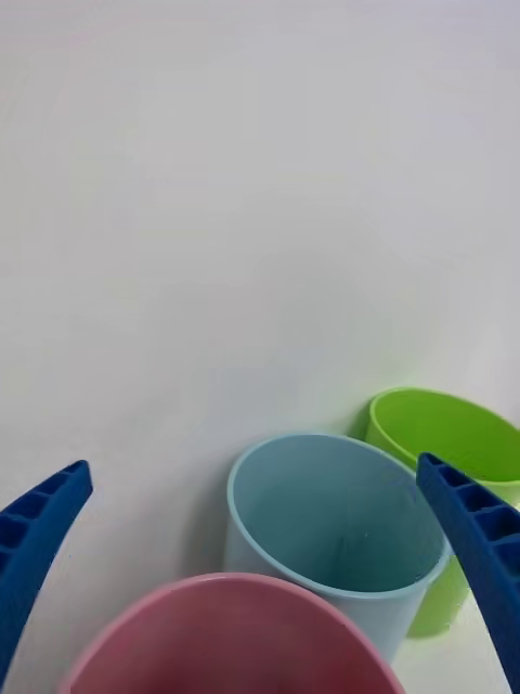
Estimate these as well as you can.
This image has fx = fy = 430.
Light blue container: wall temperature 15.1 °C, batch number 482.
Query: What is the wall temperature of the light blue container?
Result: The wall temperature of the light blue container is 15.1 °C.
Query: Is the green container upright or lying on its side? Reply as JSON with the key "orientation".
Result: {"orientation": "upright"}
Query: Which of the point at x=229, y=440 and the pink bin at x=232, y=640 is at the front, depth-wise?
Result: The pink bin at x=232, y=640.
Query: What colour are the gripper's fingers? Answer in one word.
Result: Blue
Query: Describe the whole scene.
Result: Three round, open-topped containers, one pink, one light blue and one green, stand close together on a pale surface. A plain whitish wall fills the background, and two gripper fingers reach in from the left and right edges.
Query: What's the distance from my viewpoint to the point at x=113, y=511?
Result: 32.1 centimeters.
